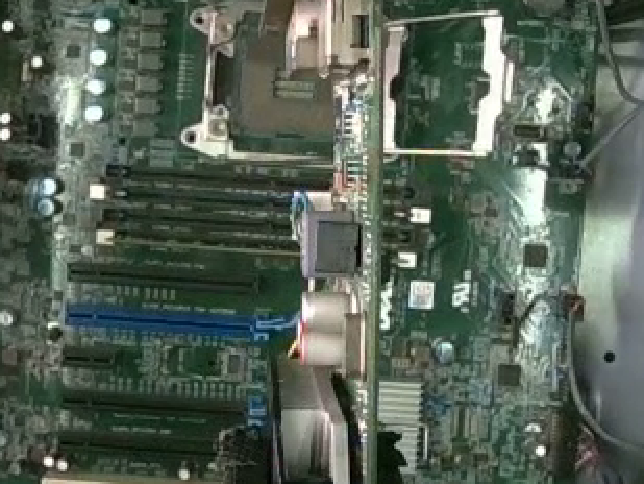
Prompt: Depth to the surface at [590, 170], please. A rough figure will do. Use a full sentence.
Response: The surface at [590, 170] has a depth from the camera of 39 cm.

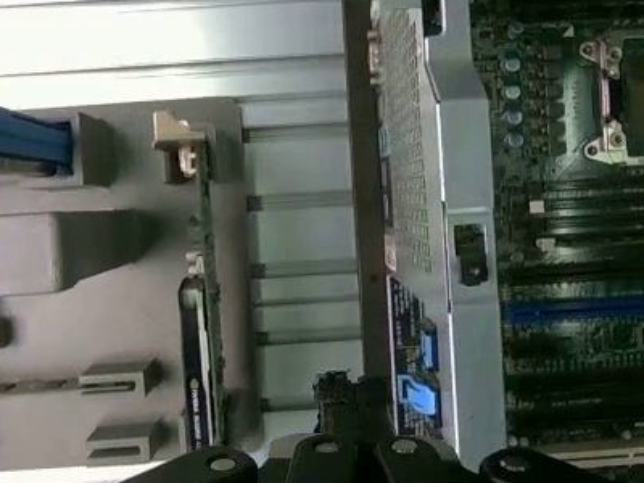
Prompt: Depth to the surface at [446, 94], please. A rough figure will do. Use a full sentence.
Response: The surface at [446, 94] has a depth from the camera of 20 cm.

